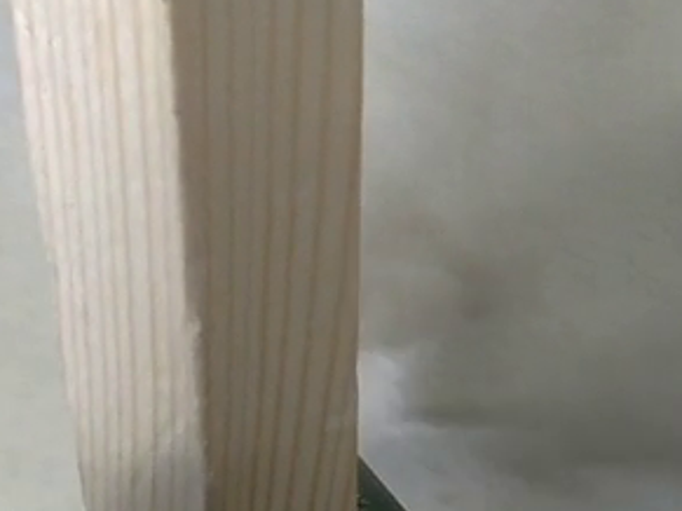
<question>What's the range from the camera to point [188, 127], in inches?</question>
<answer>Roughly 2.6in.</answer>
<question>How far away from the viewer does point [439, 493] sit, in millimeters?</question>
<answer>Approximately 160mm.</answer>
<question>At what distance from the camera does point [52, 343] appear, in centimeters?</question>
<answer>It's roughly 18.2cm from the lens.</answer>
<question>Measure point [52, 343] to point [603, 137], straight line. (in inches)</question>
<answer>Roughly 4.1in.</answer>
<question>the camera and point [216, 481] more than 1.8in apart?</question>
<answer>Yes.</answer>
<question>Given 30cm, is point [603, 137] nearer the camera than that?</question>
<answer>Yes.</answer>
